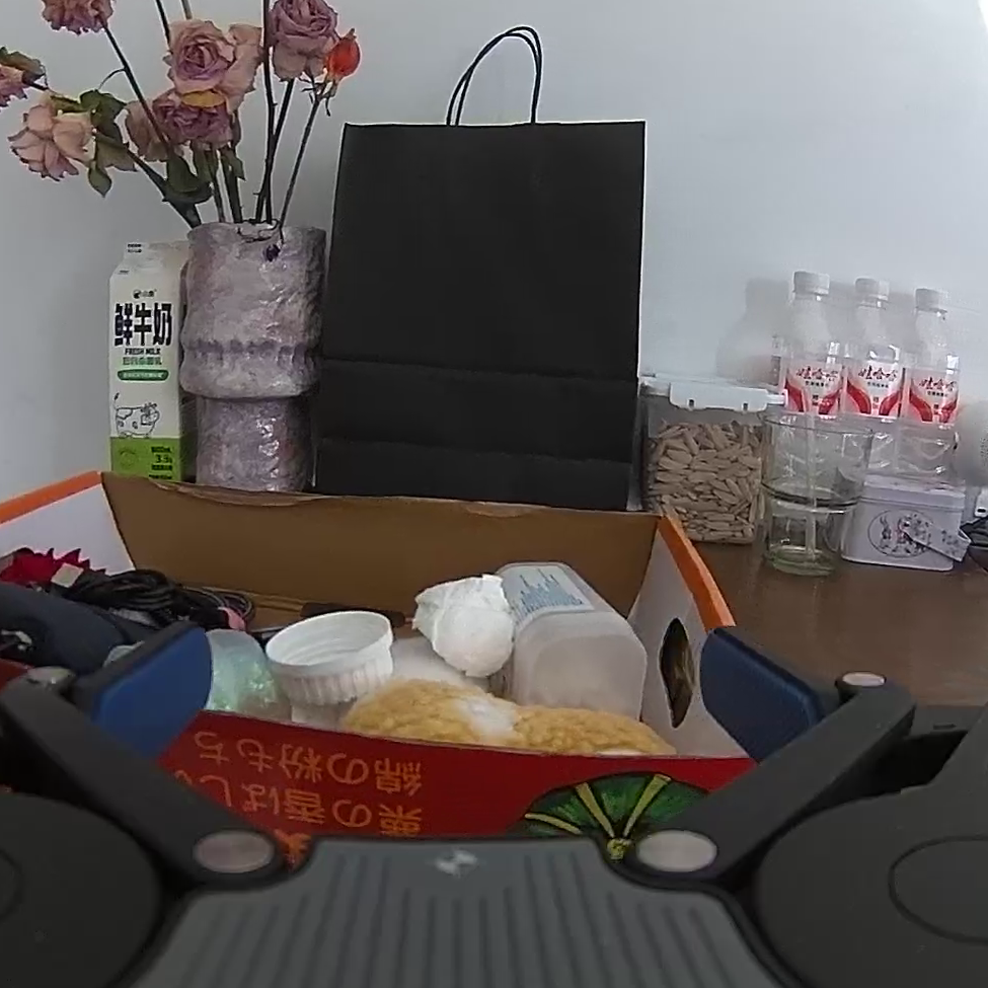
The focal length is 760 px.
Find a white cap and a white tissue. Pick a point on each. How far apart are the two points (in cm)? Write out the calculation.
White cap: at (335, 656), depth ≈ 22.3 cm
White tissue: at (465, 618), depth ≈ 25.6 cm
Offset across the image ≈ 4.0 cm
Depth offset = 25.6 − 22.3 = 3.3 cm
Distance = √(offset across the image² + depth offset²) = √(4.0² + 3.3²) = 5.2 cm
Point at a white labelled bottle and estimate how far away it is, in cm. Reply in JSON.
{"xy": [809, 376], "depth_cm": 58.5}
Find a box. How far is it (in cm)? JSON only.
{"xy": [291, 550], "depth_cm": 40.7}
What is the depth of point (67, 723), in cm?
7.2
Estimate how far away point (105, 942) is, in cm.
4.1
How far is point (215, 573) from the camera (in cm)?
41.6
